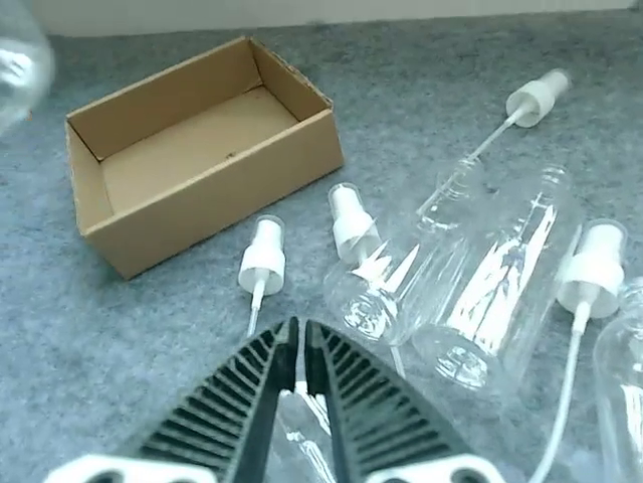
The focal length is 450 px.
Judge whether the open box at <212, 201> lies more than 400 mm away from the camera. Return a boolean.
false
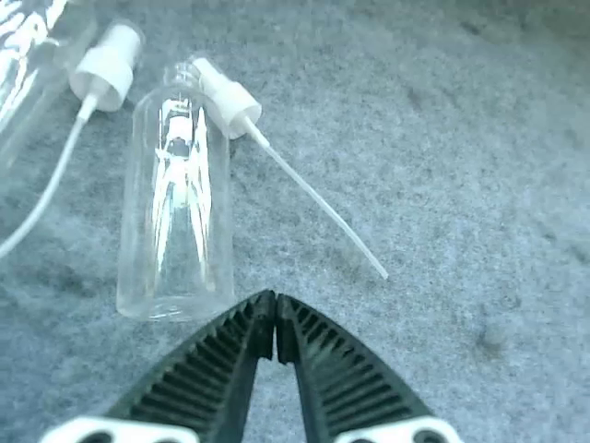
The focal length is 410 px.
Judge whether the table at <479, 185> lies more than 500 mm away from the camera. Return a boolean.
false
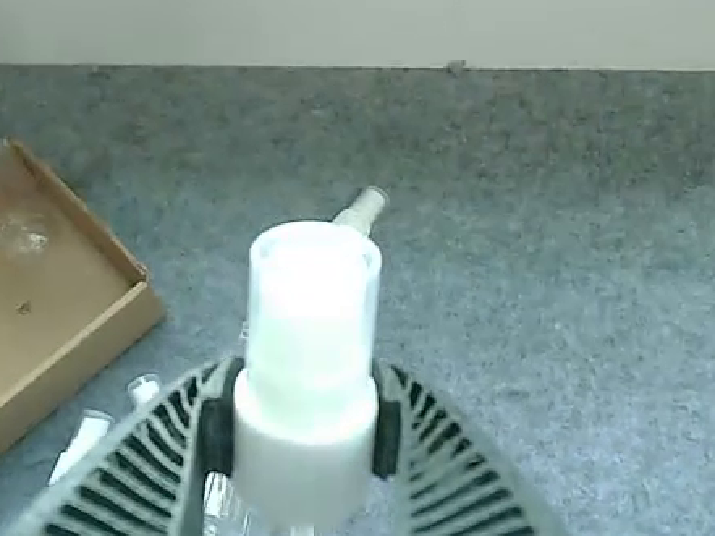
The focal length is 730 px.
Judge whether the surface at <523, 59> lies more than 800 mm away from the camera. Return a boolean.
false
